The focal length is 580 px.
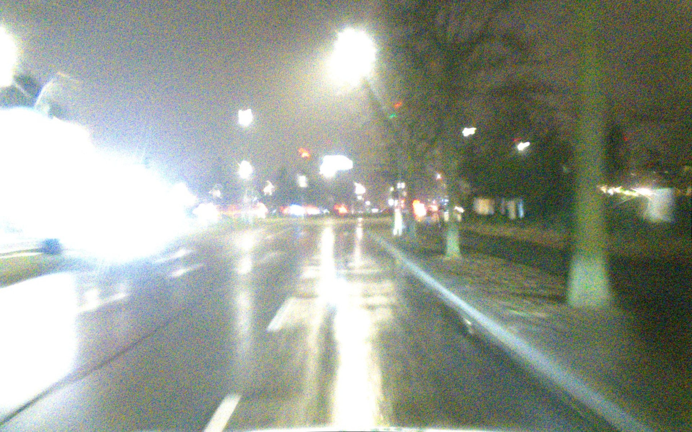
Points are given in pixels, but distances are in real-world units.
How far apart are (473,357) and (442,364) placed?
0.52 meters

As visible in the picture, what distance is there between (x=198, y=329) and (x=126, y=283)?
5.64 m

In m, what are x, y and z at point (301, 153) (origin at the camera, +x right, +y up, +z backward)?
(-4.58, 5.16, -53.67)

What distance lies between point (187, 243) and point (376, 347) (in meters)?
21.0

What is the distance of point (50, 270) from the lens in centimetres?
1408

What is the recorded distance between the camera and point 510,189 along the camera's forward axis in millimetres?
30475

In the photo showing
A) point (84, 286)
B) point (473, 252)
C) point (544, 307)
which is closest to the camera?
point (544, 307)

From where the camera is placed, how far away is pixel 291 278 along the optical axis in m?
13.9

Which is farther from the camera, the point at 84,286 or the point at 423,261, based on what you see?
the point at 423,261

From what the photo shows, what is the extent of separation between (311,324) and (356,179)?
4573 centimetres

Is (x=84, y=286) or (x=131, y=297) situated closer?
(x=131, y=297)

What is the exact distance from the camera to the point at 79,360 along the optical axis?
625 centimetres

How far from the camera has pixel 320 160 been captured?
53758 millimetres

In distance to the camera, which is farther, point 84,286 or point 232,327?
point 84,286

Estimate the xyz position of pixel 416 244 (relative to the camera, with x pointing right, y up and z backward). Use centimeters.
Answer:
(294, -139, -2654)

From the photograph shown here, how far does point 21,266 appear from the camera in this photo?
14377 millimetres

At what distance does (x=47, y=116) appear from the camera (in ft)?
57.4

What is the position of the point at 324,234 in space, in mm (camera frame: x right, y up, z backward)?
(-2570, -1928, -54110)

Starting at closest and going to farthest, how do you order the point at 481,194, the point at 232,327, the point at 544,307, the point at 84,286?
the point at 232,327
the point at 544,307
the point at 84,286
the point at 481,194

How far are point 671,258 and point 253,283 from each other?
34.4ft

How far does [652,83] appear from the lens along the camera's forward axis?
1374cm

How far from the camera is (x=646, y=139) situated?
19.0 m

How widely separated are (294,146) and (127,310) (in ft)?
148
